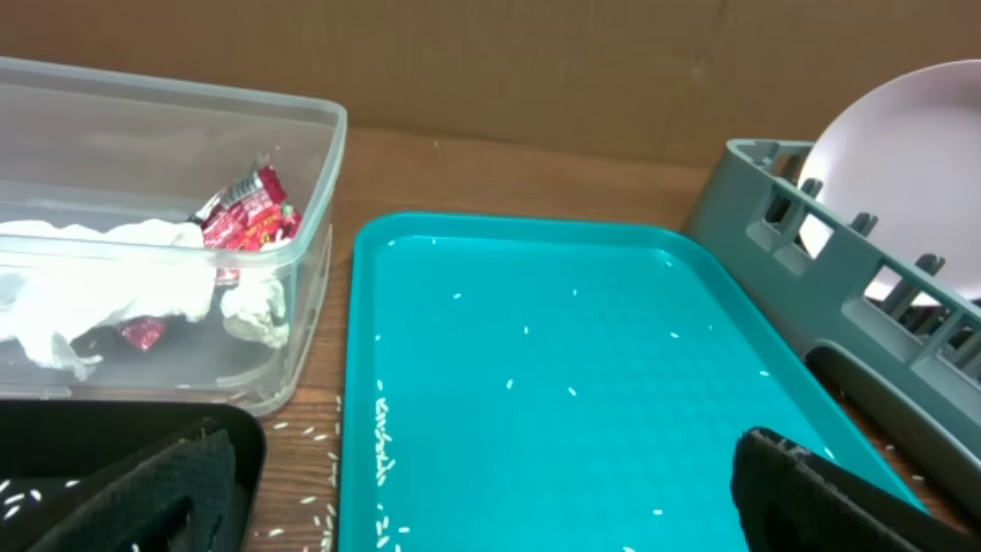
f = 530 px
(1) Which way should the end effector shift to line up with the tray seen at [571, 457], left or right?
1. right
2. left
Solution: 1.
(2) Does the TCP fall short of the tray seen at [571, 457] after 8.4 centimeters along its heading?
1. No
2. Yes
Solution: 2.
